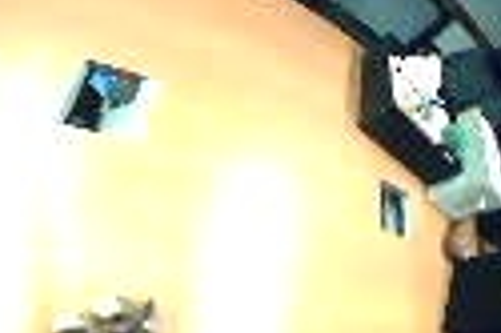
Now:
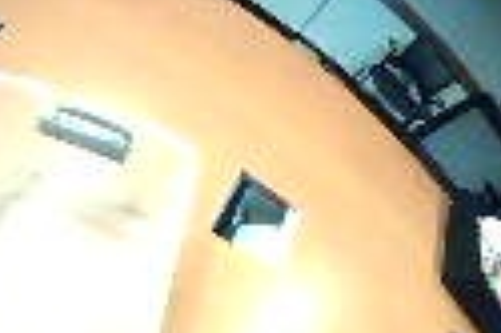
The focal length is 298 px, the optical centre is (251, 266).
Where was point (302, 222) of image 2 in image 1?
[163, 93]
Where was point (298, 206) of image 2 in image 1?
[156, 78]
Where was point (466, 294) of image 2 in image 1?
[394, 139]
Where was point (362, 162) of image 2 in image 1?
[240, 22]
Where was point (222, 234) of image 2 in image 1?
[75, 123]
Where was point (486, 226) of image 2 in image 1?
[407, 66]
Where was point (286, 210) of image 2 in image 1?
[142, 84]
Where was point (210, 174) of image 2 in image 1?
[50, 72]
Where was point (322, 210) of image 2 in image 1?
[188, 75]
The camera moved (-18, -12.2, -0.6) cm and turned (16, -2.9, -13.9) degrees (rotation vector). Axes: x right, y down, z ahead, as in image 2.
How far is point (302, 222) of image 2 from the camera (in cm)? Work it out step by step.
Match in image 1: (163, 93)
Lens distortion: too large to triangulate
Depth ~ 61.4 cm
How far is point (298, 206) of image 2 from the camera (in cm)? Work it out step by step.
Match in image 1: (156, 78)
Lens distortion: too large to triangulate
Depth ~ 62.2 cm
